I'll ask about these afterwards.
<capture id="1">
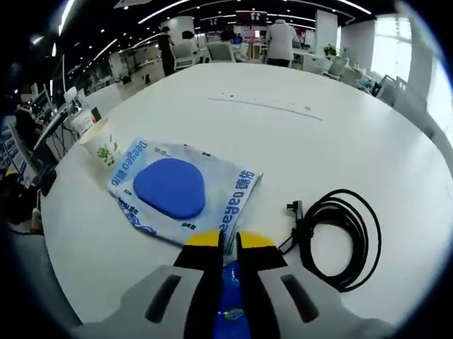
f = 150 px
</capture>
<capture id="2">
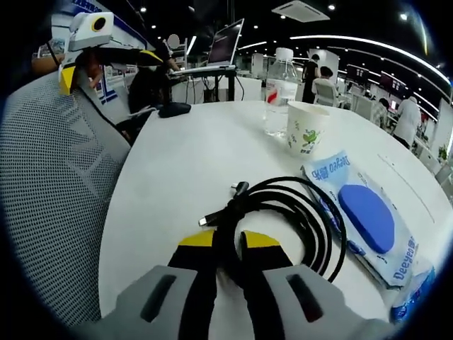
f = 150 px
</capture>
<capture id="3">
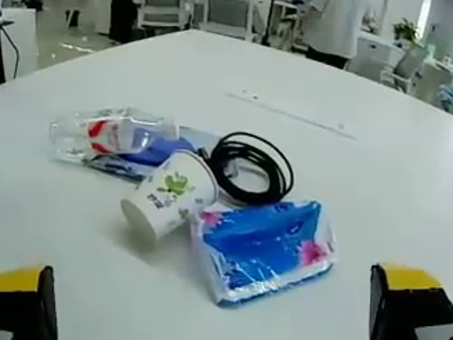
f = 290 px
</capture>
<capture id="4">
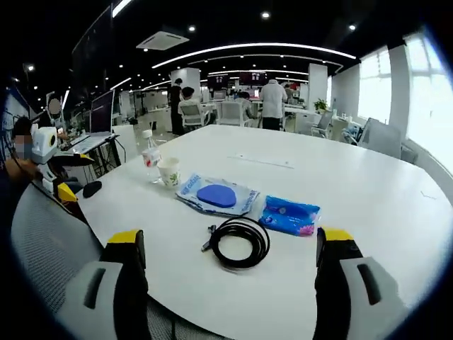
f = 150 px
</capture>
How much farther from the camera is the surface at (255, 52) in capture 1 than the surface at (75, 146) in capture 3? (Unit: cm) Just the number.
182.2
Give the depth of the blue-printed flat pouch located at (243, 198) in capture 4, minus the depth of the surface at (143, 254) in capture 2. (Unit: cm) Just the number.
29.1
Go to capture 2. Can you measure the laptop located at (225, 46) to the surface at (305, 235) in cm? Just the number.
77.5
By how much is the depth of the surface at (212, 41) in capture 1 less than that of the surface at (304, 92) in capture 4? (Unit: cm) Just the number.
220.5
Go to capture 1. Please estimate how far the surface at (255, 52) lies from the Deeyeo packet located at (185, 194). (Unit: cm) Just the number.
302.4
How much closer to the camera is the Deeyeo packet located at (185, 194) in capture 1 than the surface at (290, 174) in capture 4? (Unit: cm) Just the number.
35.3
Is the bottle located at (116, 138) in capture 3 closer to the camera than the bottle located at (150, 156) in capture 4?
Yes.
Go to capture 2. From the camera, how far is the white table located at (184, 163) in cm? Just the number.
21.0
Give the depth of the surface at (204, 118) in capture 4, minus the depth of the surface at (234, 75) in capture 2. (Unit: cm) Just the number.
251.9
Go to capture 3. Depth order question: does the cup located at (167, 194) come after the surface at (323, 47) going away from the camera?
No.
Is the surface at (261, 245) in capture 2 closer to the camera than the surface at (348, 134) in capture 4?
Yes.
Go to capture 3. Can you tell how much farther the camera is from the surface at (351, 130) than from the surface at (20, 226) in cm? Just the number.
33.5
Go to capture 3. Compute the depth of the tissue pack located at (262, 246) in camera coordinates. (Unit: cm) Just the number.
27.6
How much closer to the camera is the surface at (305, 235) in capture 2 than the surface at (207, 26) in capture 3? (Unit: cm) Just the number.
227.8
